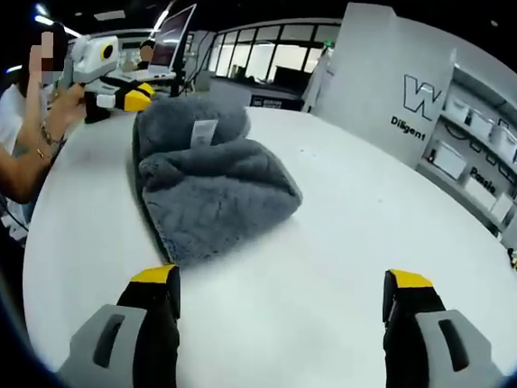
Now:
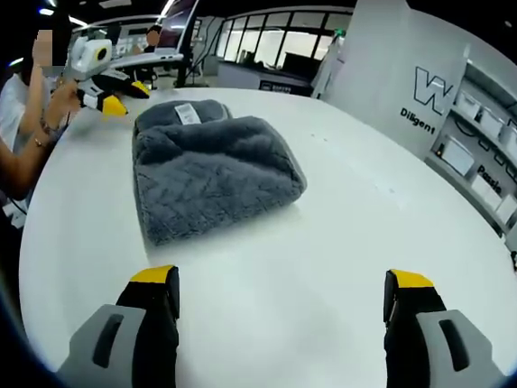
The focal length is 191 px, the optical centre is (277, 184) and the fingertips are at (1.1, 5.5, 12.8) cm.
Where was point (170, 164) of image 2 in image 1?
[176, 190]
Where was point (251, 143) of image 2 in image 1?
[248, 165]
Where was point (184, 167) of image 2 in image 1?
[192, 192]
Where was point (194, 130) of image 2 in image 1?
[195, 155]
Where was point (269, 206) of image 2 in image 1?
[269, 222]
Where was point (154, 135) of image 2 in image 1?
[158, 162]
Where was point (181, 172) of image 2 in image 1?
[192, 198]
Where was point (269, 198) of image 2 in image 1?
[268, 214]
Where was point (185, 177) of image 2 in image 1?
[197, 203]
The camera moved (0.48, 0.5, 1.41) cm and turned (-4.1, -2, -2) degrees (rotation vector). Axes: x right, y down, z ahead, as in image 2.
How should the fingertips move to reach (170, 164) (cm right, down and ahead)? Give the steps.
Same point in image 1: (176, 190)
Lens distortion: too large to triangulate
Depth by eye ≈ 17.2 cm
Right of the camera ≈ -11.0 cm
Down from the camera ≈ -2.0 cm
Offset = (right, down, depth) - fingertips = (-11.0, -2.0, 17.2) - (1.1, 5.5, 12.8) = (-12.1, -7.5, 4.4) cm
Would the fingertips close on that exact spot? no
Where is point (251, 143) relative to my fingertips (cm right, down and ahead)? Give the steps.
Same point in image 1: (248, 165)
Lens distortion: small
Corrected for the turn = (248, 165) rotated by (4.1, 2, 2) degrees = (255, 150)
Shift in y = 150 - 143 = 7 px, too small to triangulate
Depth by eye ≈ 20.7 cm
Right of the camera = (x - centre x) × depth / focal length = (251 - 277) × 20.7 / 191 = -2.8 cm
Down from the camera = (y - centre y) × depth / focal length = (143 - 184) × 20.7 / 191 = -4.4 cm
Offset = (right, down, depth) - fingertips = (-2.8, -4.4, 20.7) - (1.1, 5.5, 12.8) = (-3.9, -9.9, 7.9) cm
Would the fingertips close on that exact spot? no
